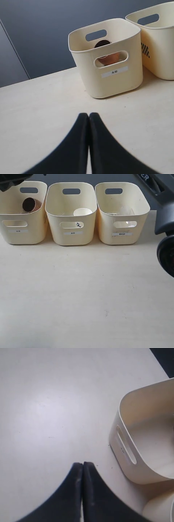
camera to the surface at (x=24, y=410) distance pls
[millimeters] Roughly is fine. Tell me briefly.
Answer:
465 millimeters, roughly.
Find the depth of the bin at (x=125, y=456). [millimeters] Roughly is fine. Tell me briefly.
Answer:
362 millimeters or so.
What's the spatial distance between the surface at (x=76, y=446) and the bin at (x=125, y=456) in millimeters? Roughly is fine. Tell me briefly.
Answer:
approx 126 millimeters
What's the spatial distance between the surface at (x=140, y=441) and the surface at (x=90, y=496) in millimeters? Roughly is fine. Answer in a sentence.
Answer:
My estimate is 392 millimeters.
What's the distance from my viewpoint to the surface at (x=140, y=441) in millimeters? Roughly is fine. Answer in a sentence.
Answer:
It's roughly 449 millimeters from the lens.
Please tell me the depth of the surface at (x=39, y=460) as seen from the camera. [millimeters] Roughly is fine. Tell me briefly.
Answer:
About 415 millimeters from the camera.
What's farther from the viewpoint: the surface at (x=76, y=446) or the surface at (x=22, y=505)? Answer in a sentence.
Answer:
My answer is the surface at (x=76, y=446).
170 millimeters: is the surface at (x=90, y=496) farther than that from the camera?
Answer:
Nope.
